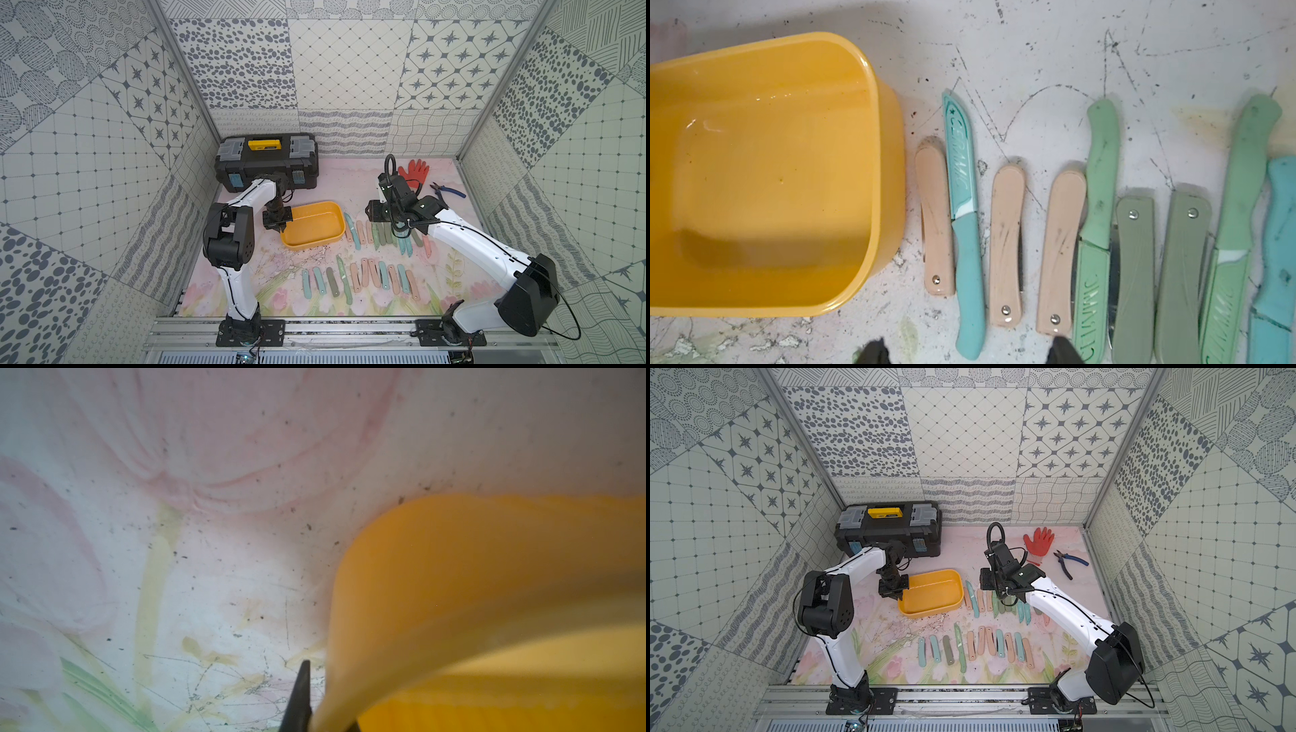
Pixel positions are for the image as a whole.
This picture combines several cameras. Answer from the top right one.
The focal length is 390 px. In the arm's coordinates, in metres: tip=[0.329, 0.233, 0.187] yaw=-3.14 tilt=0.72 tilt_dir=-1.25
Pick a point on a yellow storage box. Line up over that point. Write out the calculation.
Yellow storage box: pixel (751, 173)
Going straight down, the gripper lands at: (1030, 281)
Error right in the picture ≈ -0.233 m
Error up in the picture ≈ 0.072 m
Picture right, in the arm's axes = (cos(yaw), sin(yaw)) = (cos(-3.14), sin(-3.14)) = (-1.000, -0.002)
Picture up, in the arm's axes = (-sin(yaw), cos(yaw)) = (0.002, -1.000)
Move = error right × picture right + error up × picture up = -0.233 × (-1.000, -0.002) + 0.072 × (0.002, -1.000) = (0.233, -0.072) m
Target = tip + move = (0.329, 0.233) + (0.233, -0.072) = (0.562, 0.161) m
Length of the move = √(0.233² + (-0.072)²) = 0.244 m
Lined up before moving (within 0.02 m)? 0.244 ≥ 0.02, so no
